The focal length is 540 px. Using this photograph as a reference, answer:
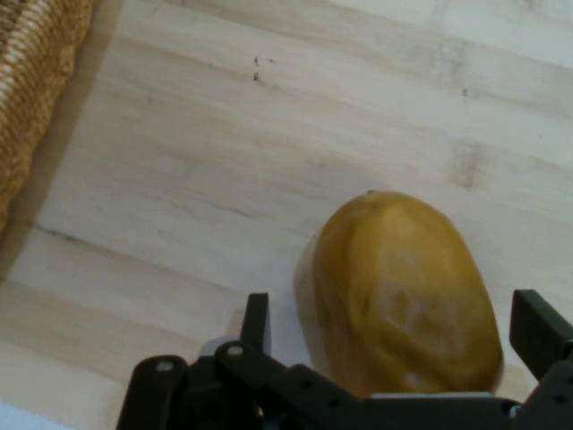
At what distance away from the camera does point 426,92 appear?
24.4 cm

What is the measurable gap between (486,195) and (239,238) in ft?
0.348

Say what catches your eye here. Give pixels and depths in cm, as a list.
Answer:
- fruit (403, 290): 16.8 cm

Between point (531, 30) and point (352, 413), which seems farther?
point (531, 30)

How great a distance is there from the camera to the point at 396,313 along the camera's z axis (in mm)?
166

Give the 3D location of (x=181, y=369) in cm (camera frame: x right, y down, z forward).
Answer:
(-2.3, 3.4, 11.9)

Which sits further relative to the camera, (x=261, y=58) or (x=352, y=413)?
(x=261, y=58)

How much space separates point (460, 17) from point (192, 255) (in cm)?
16.6

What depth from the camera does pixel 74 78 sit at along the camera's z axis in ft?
0.804

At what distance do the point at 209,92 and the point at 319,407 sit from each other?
17.4 cm

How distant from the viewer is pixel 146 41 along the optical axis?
0.251 meters

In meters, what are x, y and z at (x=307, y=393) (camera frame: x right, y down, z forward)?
(0.004, 0.035, 0.105)

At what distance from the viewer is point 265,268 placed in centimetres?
22.2

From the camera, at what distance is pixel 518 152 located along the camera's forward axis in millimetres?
236

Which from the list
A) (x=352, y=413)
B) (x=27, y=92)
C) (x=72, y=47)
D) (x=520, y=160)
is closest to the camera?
(x=352, y=413)

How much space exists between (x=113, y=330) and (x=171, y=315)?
0.023 meters

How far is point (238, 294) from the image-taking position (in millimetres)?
219

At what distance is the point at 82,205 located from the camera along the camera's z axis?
22.9cm
